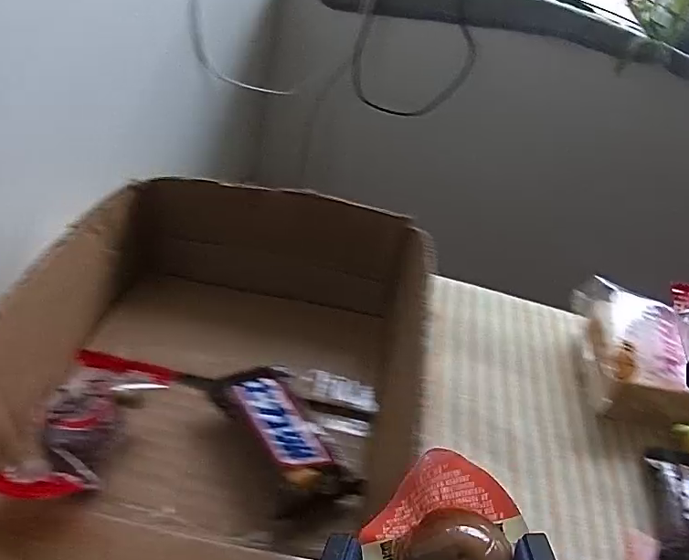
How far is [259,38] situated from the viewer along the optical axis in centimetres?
61.3

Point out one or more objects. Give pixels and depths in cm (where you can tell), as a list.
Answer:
- open cardboard box [408, 311]
- red-ended packet [70, 429]: 18.5 cm
- chocolate bar [285, 429]: 21.3 cm

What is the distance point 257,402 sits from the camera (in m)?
0.225

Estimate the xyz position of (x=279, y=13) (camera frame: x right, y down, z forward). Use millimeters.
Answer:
(-91, -335, 643)

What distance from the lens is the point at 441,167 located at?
710mm

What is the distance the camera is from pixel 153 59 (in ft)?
1.269

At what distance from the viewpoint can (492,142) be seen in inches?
26.86

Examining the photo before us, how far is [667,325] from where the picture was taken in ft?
0.958

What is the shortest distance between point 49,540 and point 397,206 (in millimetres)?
630

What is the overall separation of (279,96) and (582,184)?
1.329 ft

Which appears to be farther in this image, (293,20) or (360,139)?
(360,139)

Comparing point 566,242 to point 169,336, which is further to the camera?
point 566,242

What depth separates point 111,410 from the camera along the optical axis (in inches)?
8.06

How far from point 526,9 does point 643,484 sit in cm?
56.3

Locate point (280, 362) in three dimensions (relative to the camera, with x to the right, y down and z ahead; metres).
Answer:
(-0.032, 0.039, 0.273)

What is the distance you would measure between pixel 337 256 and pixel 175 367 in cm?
10.4

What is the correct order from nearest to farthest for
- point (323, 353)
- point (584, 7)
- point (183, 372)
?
point (183, 372)
point (323, 353)
point (584, 7)

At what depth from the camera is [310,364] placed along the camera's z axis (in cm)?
27.6
